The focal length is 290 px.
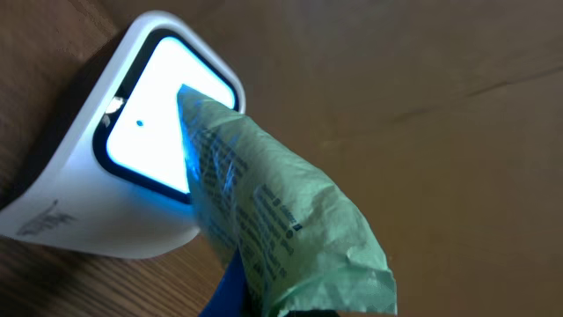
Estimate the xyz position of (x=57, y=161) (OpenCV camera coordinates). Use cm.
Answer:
(-9.2, 0.2, 11.7)

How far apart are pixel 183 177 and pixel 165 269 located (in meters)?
0.084

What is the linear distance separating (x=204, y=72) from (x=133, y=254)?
0.118 metres

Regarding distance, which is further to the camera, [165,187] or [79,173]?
[165,187]

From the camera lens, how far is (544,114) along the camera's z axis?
0.707 feet

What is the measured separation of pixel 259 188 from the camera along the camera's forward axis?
0.081 metres

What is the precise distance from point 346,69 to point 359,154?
0.278ft

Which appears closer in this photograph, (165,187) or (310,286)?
(310,286)

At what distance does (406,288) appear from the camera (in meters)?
0.382

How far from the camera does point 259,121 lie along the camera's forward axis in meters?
0.275

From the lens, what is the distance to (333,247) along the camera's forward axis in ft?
0.222

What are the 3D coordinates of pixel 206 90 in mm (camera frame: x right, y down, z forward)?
(-45, -41, 176)

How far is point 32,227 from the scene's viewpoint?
12.9 cm

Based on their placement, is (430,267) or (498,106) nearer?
(498,106)

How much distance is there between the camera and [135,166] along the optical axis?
0.461ft

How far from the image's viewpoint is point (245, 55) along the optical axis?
23.9 centimetres

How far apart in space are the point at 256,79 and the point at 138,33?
12.1cm

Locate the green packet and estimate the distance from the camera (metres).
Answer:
(281,230), 0.072 metres

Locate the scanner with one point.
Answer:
(71, 202)
